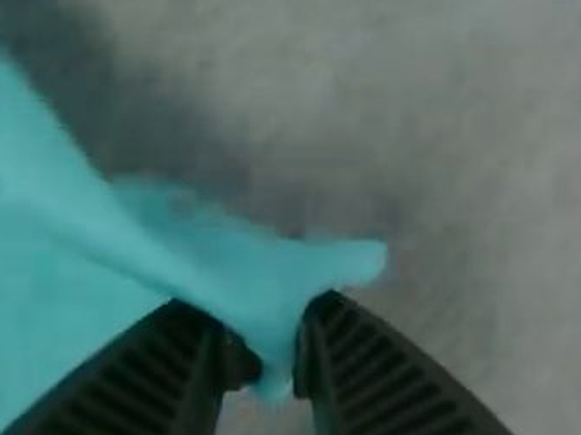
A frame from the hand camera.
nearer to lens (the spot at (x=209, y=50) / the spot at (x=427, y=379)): spot at (x=427, y=379)
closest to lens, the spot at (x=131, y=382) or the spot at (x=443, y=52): spot at (x=131, y=382)
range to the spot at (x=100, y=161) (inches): 9.7
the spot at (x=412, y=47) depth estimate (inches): 11.6
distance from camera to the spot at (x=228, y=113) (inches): 10.4
